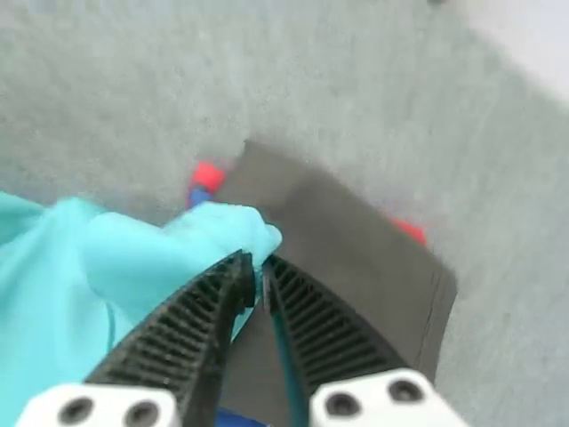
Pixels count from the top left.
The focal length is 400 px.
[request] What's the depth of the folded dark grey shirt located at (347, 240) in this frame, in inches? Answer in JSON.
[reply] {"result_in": 10.2}
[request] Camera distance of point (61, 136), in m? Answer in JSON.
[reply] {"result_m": 0.254}
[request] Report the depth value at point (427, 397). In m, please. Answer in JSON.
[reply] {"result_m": 0.074}
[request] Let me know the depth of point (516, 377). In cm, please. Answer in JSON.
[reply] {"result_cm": 34.4}
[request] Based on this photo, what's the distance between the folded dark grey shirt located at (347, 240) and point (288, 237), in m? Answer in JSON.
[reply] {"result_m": 0.040}
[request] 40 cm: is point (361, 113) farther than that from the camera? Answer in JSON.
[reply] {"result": false}
